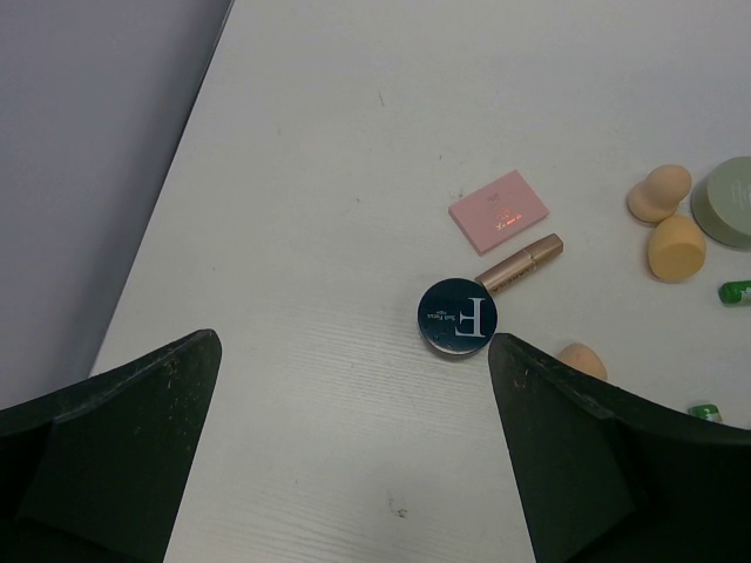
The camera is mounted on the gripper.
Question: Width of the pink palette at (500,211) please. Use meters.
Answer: Roughly 0.053 m.

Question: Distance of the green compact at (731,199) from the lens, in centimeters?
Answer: Maybe 37.4 cm.

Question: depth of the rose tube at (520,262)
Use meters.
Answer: I'd estimate 0.381 m.

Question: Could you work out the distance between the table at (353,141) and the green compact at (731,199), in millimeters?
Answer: ~331 mm

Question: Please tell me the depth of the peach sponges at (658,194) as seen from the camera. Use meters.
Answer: 0.371 m or so.

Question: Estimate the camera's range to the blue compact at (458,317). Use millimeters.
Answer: 363 mm or so.

